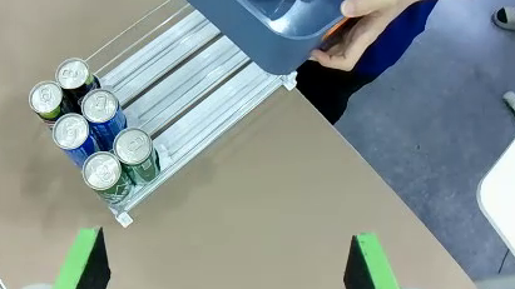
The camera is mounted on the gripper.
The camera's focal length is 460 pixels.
Compared to 0.06m, is the green can at (135,152) wider?
Options: No | Yes
No
